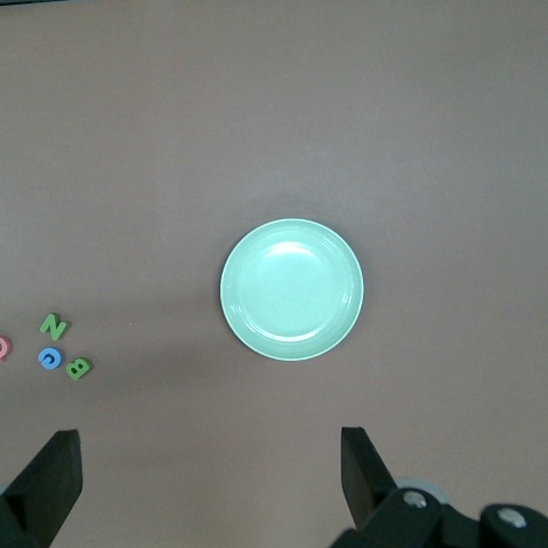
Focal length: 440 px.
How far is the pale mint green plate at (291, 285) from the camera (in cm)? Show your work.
Actual span ≈ 19.7 cm
Edge pixels: (220, 289), (362, 289)
Apparent span = 362 − 220 = 142 px
Distance = focal length × actual span ÷ apparent span = 440 × 19.7 ÷ 142 = 61.0 cm
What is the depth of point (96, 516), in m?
0.668
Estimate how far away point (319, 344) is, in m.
0.625
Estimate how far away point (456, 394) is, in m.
0.646
